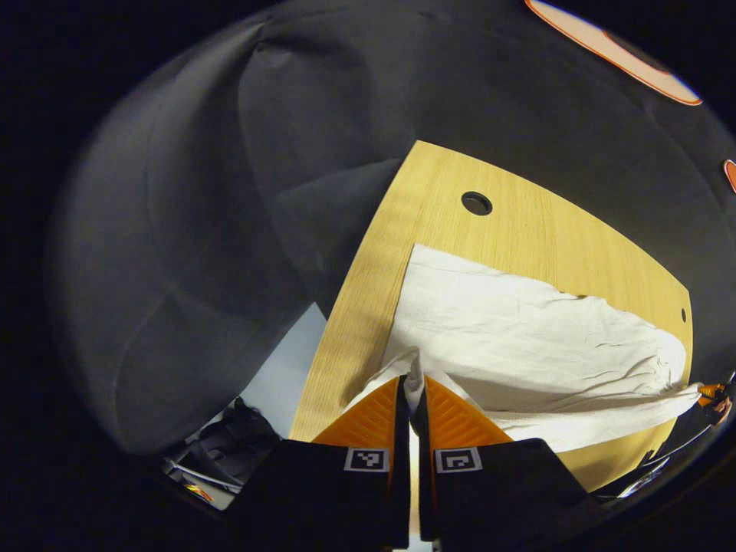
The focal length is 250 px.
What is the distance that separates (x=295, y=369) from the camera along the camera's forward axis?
2.697 ft

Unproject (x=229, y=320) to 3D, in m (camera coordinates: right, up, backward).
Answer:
(-0.343, -0.119, -0.524)

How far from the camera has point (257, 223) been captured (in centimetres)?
41.2

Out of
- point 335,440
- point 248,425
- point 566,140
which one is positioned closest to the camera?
point 335,440

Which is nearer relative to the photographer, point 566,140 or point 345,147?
point 566,140

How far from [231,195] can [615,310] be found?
707 millimetres

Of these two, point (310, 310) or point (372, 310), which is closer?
point (372, 310)

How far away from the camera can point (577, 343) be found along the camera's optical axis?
25.6 cm

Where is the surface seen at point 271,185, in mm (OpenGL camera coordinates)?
(-166, 169, -362)

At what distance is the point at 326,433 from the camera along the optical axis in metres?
0.078

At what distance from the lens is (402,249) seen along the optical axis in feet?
1.049

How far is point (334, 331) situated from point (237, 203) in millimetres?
283

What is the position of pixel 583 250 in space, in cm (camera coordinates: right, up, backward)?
(40.3, 6.0, -32.9)

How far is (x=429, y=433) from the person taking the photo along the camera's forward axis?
0.248ft

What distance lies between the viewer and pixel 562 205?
1.203 feet

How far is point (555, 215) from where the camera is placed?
35.6cm

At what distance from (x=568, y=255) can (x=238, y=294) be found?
0.672 m

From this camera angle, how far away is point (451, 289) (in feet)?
0.958

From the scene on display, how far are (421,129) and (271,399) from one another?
101.7cm

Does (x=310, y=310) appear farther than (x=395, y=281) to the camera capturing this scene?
Yes

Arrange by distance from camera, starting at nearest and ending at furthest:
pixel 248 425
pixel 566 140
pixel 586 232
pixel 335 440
pixel 335 440
pixel 566 140
pixel 586 232
pixel 248 425

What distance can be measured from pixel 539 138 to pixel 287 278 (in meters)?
0.651

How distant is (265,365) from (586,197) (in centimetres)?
110.0
